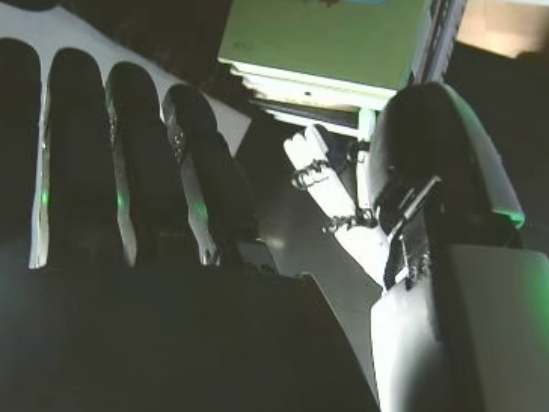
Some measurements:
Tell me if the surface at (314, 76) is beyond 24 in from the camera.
no

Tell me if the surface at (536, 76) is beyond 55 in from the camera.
no

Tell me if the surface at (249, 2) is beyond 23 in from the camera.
no

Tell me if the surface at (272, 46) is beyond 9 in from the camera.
yes

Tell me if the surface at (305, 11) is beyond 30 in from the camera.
no

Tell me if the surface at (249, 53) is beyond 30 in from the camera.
no

